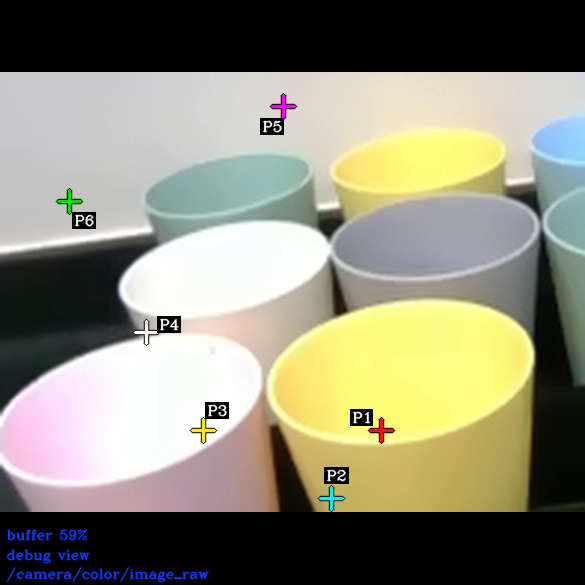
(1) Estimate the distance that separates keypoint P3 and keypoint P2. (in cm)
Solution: 5.9
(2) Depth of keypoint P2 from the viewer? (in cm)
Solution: 25.3
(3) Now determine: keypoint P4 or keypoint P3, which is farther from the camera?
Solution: keypoint P4
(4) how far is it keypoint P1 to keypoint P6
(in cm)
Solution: 26.9
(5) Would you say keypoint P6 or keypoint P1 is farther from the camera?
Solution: keypoint P6
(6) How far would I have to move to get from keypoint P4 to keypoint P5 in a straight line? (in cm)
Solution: 17.4
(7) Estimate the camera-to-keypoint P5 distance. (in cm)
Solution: 48.2
